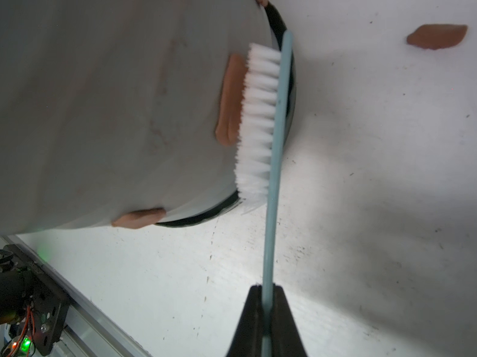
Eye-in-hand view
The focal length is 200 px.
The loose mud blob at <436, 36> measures 1.6 centimeters across.
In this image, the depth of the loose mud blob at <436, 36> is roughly 13.9 centimeters.
